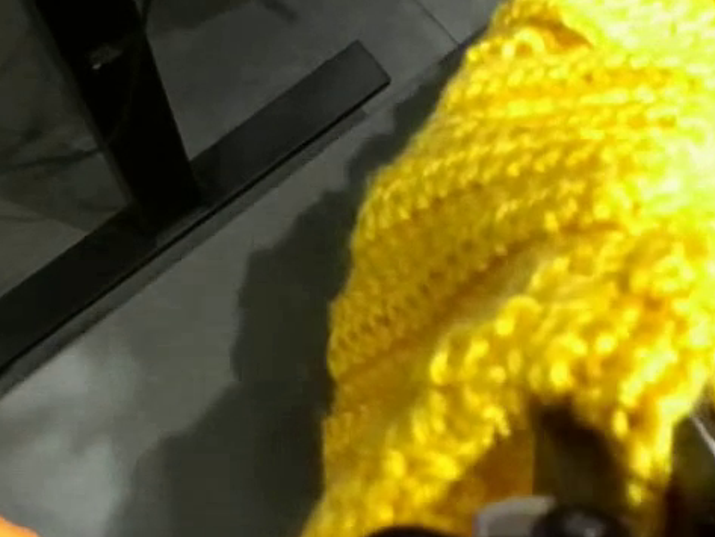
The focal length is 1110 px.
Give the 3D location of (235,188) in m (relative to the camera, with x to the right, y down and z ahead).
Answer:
(-0.134, -0.087, 1.249)

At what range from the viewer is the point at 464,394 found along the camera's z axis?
15.7 centimetres

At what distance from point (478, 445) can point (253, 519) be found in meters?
0.17

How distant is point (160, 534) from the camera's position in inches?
12.32

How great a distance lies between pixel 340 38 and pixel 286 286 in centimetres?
105.4

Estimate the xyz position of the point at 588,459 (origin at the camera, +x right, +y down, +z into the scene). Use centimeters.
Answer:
(3.1, 2.5, 14.5)

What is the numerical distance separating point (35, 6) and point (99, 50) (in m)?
0.08

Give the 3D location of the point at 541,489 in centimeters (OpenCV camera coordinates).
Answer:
(2.6, 3.1, 15.1)

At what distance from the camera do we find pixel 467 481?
15.8 cm

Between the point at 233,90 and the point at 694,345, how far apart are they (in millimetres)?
1217

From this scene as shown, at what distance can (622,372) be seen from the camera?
0.15 metres

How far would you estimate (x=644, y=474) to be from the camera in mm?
141

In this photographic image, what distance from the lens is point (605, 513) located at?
0.414 feet

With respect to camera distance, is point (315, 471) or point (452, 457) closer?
point (452, 457)

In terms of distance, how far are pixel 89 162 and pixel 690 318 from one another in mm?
1232

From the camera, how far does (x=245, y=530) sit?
314mm

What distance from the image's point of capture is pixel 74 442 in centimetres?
32.1

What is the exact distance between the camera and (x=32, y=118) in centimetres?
134.0

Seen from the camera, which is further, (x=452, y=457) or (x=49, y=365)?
(x=49, y=365)

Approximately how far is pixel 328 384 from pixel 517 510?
190 mm

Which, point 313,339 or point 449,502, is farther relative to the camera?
point 313,339
